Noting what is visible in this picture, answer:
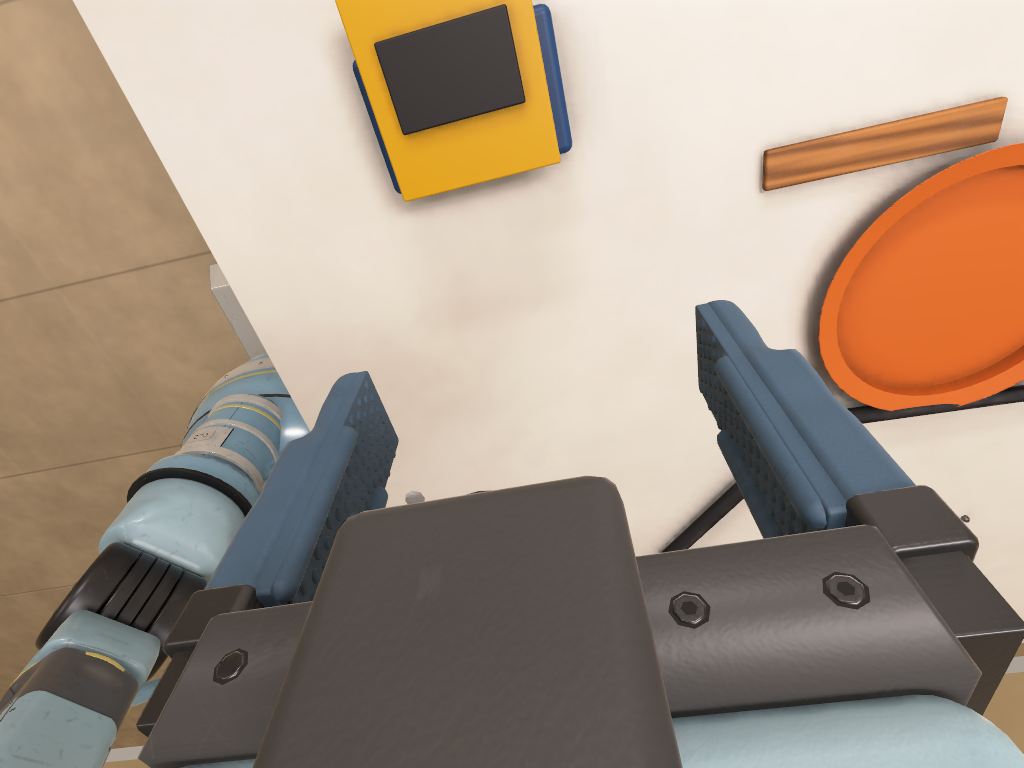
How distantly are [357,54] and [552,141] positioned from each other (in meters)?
0.175

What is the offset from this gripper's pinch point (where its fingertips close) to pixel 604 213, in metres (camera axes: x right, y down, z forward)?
(0.093, -0.181, 0.409)

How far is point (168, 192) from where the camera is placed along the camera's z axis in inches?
53.44

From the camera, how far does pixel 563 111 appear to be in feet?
1.585

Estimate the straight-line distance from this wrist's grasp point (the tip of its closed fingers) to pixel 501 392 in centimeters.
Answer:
53.9

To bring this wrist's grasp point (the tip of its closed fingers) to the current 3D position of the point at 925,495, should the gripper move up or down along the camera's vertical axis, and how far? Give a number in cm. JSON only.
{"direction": "down", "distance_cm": 1.8}

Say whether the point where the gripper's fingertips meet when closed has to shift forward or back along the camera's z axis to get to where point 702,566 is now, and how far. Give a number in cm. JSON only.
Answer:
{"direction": "back", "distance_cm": 9.0}

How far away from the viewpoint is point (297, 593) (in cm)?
10.3

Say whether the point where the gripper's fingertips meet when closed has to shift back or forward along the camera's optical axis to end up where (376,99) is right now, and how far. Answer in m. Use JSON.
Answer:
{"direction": "forward", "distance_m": 0.292}

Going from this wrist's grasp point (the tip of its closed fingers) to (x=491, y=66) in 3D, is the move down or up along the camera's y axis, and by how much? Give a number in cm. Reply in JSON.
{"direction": "up", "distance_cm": 25.7}

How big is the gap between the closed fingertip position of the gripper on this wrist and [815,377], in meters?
0.075

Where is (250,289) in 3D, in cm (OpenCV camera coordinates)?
(-30.6, -11.1, 62.0)

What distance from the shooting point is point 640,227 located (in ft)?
1.888

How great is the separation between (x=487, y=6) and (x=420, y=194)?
0.157 metres

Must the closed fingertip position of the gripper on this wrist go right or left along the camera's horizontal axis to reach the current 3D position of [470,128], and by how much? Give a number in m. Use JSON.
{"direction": "left", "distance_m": 0.043}

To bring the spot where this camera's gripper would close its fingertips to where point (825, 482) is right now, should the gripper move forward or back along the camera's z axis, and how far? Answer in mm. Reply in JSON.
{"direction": "back", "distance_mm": 72}

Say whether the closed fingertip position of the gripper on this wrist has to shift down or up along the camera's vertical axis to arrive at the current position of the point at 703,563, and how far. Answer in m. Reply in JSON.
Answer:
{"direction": "down", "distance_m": 0.025}

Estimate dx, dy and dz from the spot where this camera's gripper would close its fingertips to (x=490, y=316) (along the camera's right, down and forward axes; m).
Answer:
(-0.032, -0.079, 0.478)

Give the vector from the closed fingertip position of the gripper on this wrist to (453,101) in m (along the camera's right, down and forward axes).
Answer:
(-0.056, -0.236, 0.287)

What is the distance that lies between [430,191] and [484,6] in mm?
150
